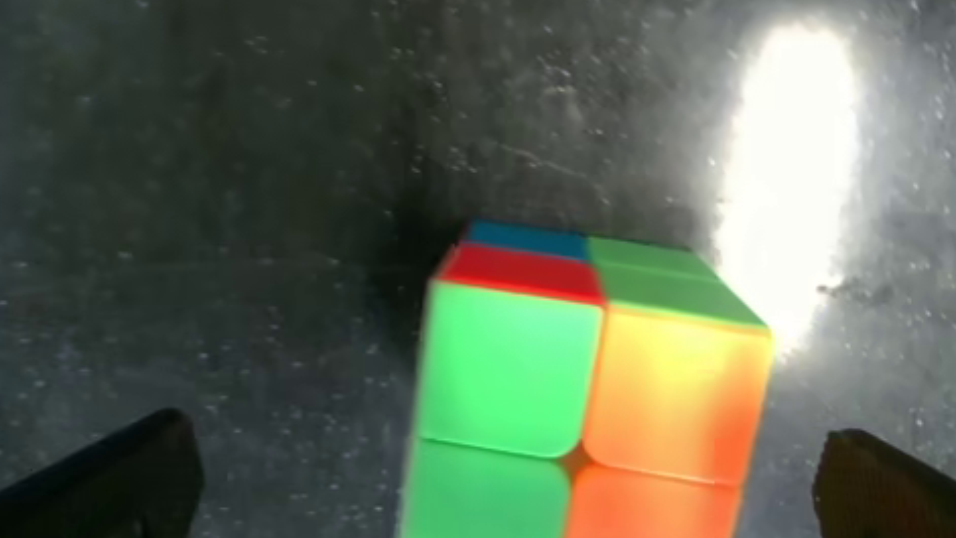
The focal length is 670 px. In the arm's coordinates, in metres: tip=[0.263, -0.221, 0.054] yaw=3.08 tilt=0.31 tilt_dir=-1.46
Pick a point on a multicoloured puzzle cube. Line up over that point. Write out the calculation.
Multicoloured puzzle cube: pixel (581, 407)
Going straight down, the gripper lands at: (518, 426)
Offset right in the image ≈ 0.010 m
Offset up in the image ≈ 0.004 m
Image right, in the arm's axes = (cos(yaw), sin(yaw)) = (cos(3.08), sin(3.08)) = (-0.998, 0.062)
Image up, in the arm's axes = (-sin(yaw), cos(yaw)) = (-0.062, -0.998)
Move = offset right × image right + offset up × image up = 0.010 × (-0.998, 0.062) + 0.004 × (-0.062, -0.998) = (-0.010, -0.003) m
New position = tip + move = (0.263, -0.221) + (-0.010, -0.003) = (0.253, -0.224) m
Length of the move = √((-0.010)² + (-0.003)²) = 0.010 m
Lined up before moving (within 0.02 m)? 0.010 < 0.02, so yes
